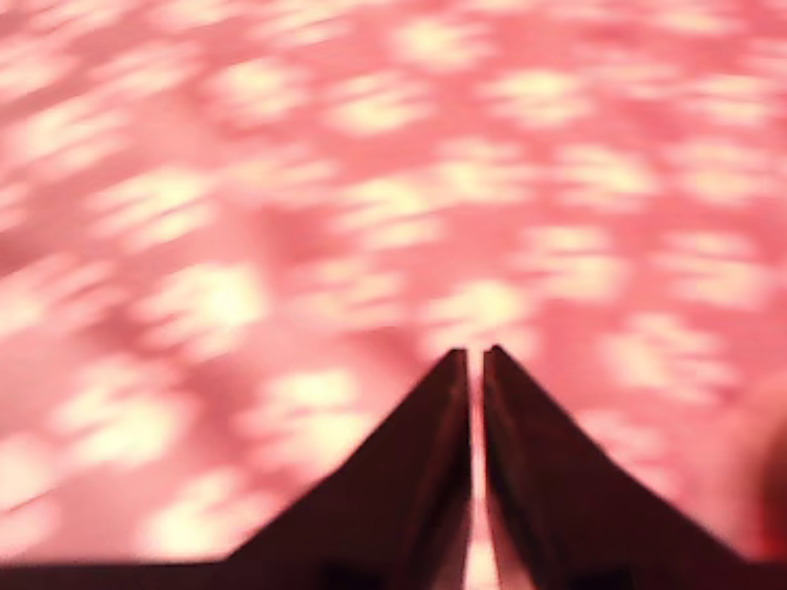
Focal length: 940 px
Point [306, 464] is 0 cm above the bed.
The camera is 25 cm above the bed.
